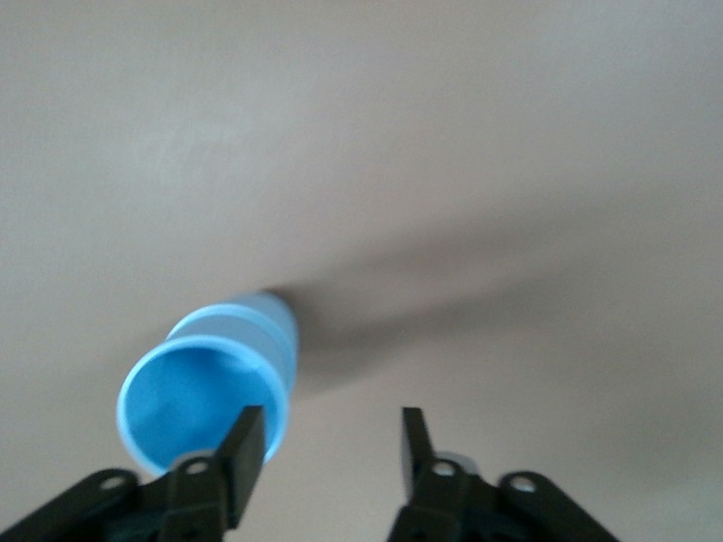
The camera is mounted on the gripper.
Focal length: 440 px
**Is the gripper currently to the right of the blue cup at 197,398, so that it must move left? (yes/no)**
yes

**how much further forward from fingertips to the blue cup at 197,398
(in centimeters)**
To be level with the blue cup at 197,398, the gripper must still advance 11.9 cm.

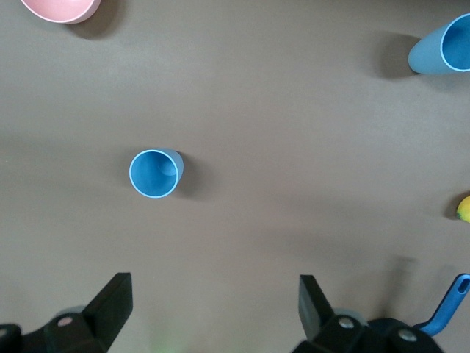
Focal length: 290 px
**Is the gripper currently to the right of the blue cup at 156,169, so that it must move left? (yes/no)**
yes

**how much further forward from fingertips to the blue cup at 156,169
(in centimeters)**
To be level with the blue cup at 156,169, the gripper must still advance 37.7 cm.

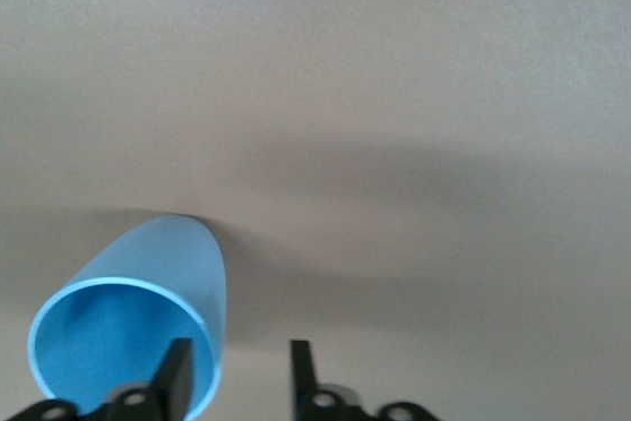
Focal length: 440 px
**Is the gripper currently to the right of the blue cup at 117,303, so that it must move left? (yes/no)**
yes

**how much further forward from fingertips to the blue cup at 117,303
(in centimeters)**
To be level with the blue cup at 117,303, the gripper must still advance 7.7 cm.

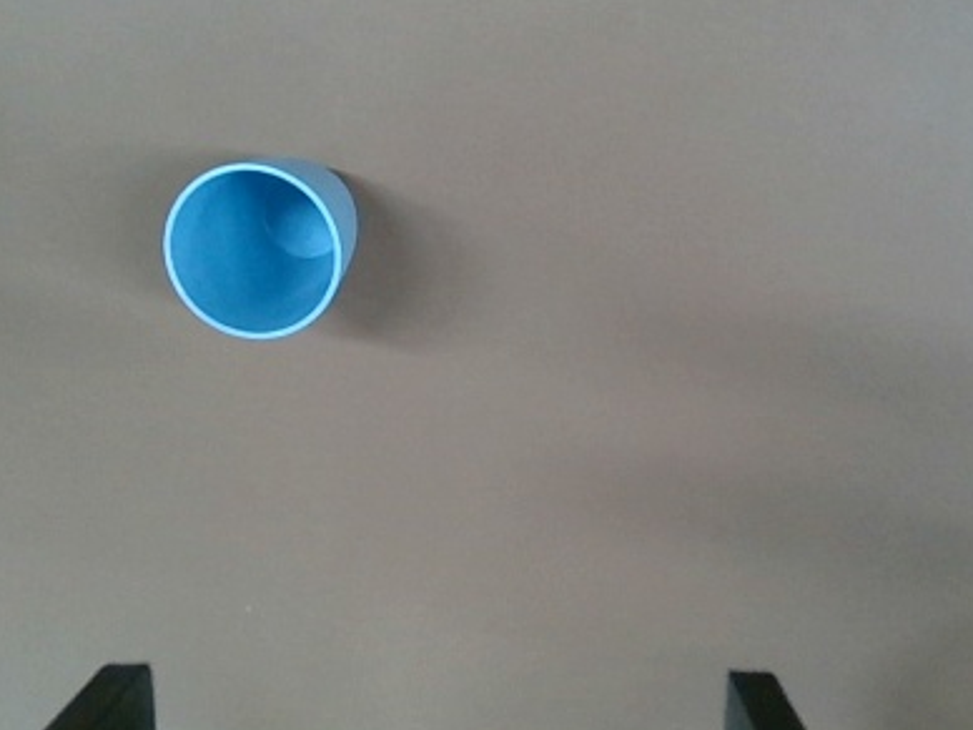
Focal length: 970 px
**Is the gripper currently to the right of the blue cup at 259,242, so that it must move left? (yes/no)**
yes

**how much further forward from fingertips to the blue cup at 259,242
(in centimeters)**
To be level with the blue cup at 259,242, the gripper must still advance 35.7 cm.

